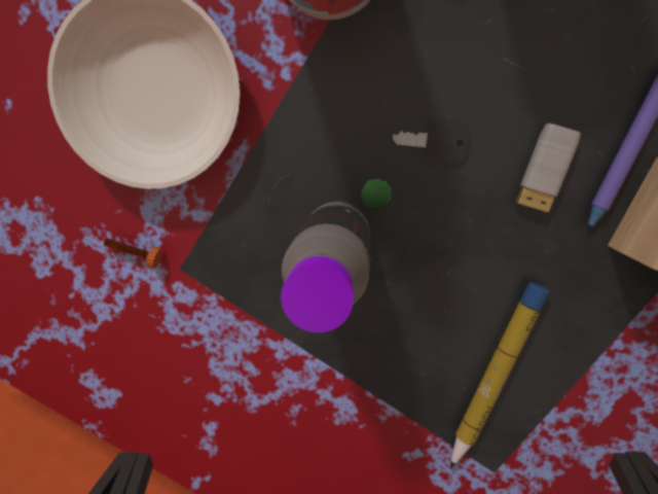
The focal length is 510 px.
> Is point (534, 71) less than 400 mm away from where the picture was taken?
yes
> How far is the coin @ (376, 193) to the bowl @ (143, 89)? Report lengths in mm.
162
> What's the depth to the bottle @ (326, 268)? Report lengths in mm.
207
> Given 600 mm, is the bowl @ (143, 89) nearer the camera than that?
yes
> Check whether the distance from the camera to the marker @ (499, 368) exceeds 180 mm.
yes
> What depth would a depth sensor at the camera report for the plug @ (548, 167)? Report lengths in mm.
303
